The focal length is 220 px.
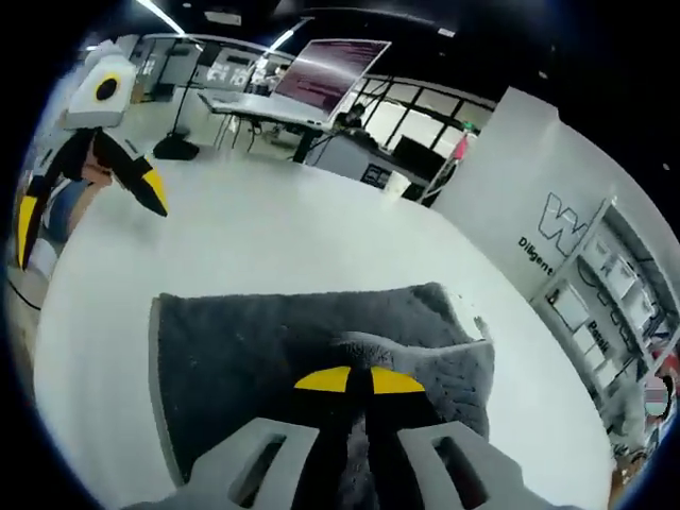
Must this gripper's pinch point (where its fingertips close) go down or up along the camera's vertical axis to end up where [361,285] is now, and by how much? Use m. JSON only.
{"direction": "up", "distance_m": 0.031}

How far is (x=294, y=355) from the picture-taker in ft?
0.50

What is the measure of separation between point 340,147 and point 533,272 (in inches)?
99.49

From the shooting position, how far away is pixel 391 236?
1.468 ft

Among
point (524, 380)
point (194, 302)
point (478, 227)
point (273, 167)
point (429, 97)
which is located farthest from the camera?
point (429, 97)

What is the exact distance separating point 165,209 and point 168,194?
112 millimetres

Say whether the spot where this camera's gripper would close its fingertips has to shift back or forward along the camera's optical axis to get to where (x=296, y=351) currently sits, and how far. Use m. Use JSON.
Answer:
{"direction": "forward", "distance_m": 0.026}

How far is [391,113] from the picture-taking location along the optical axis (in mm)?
3944

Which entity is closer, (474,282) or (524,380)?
(524,380)

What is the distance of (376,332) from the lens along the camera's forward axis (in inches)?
8.49

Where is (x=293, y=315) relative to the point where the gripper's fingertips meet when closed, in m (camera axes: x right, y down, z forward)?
(-0.060, -0.013, 0.055)

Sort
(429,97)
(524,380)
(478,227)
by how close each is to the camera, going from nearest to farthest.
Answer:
(524,380) → (478,227) → (429,97)

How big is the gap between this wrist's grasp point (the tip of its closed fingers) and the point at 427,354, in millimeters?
85

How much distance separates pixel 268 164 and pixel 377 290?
38.5 cm

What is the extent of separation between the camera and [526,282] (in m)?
1.91

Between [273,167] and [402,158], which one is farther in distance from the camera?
[402,158]

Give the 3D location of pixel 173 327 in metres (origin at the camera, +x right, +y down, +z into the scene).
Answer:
(-0.116, 0.041, 0.109)

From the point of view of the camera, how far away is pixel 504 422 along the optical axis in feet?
0.61

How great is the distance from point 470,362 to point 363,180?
2.15 m

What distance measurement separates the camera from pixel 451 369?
17.6 centimetres

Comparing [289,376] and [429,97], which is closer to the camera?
[289,376]

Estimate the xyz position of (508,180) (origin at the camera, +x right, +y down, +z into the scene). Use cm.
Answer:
(177.2, -96.7, 197.5)

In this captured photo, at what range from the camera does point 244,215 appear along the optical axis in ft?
0.88

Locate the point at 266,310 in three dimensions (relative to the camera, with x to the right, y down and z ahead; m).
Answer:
(-0.069, 0.037, 0.170)

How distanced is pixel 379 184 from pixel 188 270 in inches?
90.75

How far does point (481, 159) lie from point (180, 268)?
2.90m

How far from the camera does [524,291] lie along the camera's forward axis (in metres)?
1.92
